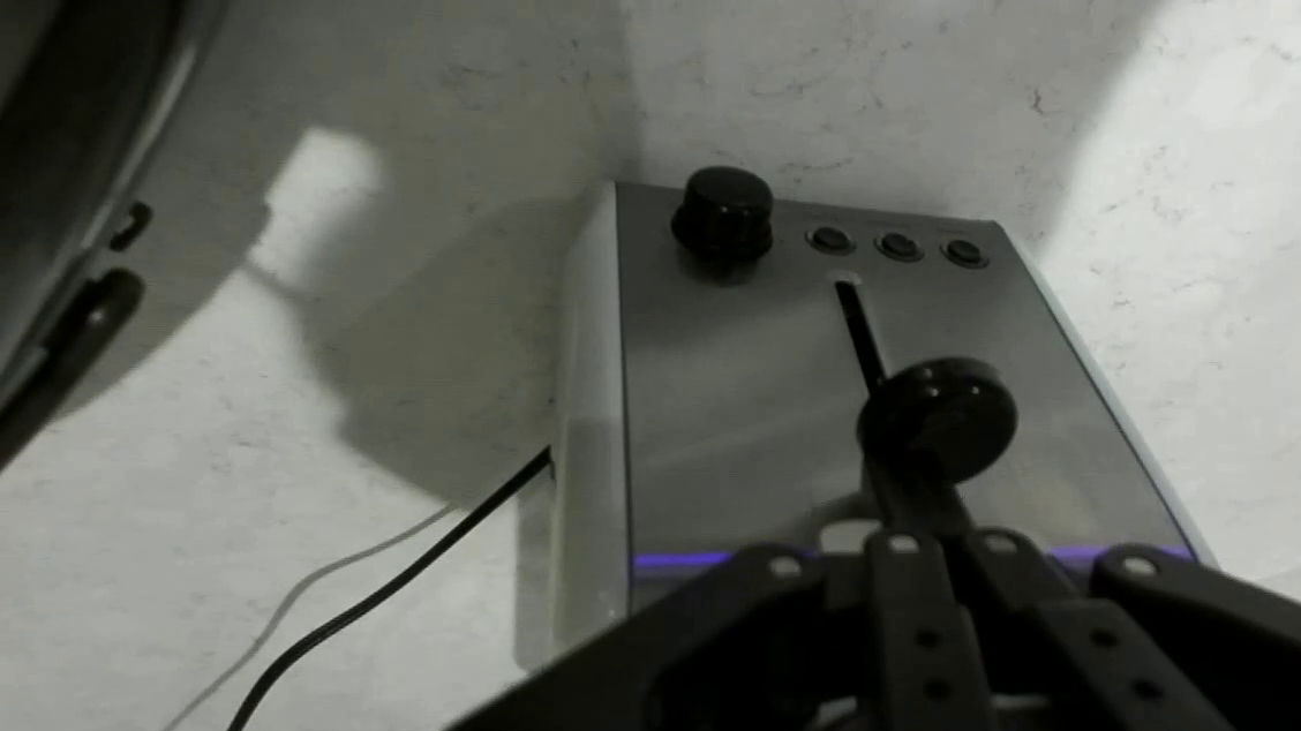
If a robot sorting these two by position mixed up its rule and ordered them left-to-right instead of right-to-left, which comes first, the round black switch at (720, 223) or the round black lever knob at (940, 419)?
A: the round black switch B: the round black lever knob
A
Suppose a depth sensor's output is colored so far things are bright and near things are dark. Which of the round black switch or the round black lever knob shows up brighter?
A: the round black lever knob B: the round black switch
B
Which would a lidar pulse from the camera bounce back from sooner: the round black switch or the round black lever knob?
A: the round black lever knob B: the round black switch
A
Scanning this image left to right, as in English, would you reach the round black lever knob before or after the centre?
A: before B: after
B
